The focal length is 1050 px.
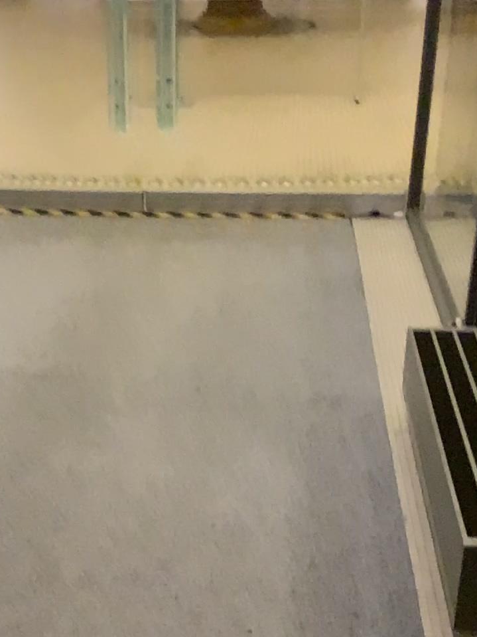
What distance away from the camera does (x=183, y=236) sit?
196 inches

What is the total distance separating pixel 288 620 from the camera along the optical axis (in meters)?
2.31

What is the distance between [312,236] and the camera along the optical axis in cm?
498

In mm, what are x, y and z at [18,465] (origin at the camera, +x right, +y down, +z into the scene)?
(-624, 416, 2949)

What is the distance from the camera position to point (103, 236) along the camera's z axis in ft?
16.3

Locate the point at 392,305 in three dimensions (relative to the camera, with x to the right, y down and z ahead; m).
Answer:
(0.59, -0.04, 4.18)

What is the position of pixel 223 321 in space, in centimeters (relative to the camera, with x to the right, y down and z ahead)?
(-6, 1, 403)

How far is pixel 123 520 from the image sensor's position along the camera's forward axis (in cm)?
269

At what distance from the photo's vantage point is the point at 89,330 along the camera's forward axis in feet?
12.9

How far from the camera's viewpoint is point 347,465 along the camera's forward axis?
296 centimetres

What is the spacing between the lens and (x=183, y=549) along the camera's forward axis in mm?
2566

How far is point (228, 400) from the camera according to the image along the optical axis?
11.1ft
